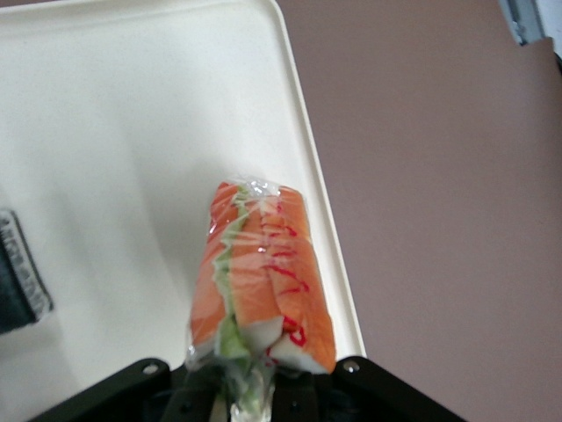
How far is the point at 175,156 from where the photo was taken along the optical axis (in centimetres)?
24.1

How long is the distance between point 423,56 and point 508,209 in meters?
0.152

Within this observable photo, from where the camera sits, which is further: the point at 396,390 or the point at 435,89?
the point at 435,89

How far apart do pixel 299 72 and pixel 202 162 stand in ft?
0.330

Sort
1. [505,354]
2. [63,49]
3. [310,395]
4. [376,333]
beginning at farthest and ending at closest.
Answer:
[505,354] → [376,333] → [63,49] → [310,395]

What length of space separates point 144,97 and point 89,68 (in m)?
0.040

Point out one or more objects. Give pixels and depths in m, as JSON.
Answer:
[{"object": "sandwich", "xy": [261, 284], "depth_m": 0.114}]

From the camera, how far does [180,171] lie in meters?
0.242

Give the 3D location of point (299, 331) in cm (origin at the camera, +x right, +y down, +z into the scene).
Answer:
(0.4, 3.7, 10.4)

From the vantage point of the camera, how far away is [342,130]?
0.265m

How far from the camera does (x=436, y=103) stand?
28.0cm

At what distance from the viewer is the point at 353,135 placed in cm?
26.7

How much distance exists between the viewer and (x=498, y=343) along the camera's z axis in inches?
11.64

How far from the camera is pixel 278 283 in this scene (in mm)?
115

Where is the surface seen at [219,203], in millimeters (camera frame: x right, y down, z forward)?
(-34, -4, 177)

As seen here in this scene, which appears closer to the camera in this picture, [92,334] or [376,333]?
[92,334]

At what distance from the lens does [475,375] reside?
292mm

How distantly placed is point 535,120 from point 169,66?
312 millimetres
